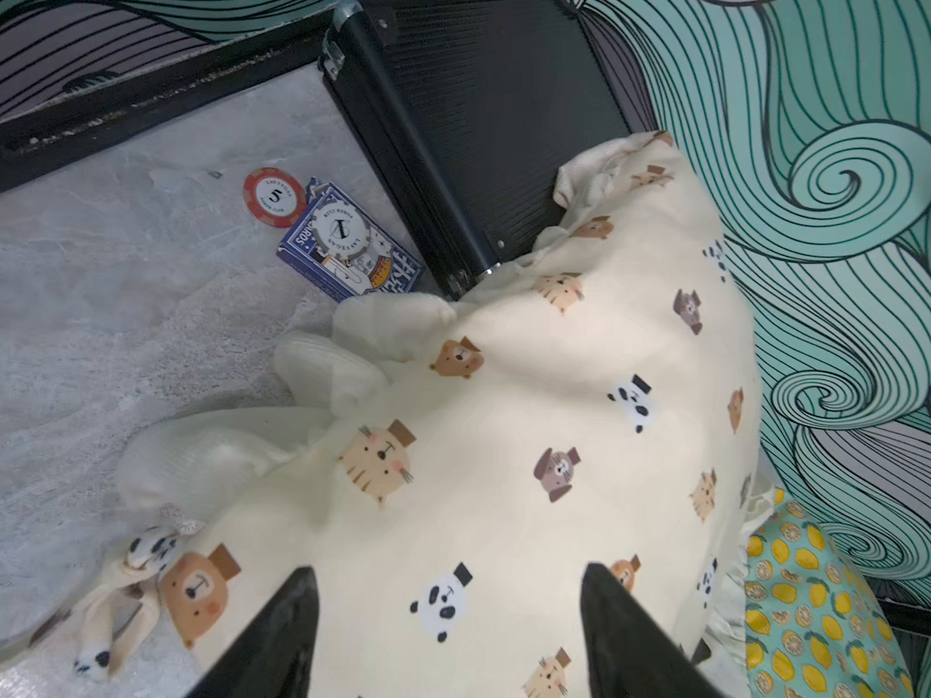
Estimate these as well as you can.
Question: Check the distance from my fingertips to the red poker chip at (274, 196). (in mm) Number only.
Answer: 260

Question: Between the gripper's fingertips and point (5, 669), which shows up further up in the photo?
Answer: the gripper's fingertips

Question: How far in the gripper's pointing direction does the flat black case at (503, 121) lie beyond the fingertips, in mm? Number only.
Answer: 300

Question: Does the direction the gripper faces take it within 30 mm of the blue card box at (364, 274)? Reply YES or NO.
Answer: NO

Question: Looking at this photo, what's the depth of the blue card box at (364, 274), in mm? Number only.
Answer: 275

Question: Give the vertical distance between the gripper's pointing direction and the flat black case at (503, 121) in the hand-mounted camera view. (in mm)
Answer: up by 102

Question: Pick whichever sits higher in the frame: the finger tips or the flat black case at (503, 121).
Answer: the flat black case at (503, 121)

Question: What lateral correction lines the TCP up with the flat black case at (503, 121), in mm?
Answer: right by 43

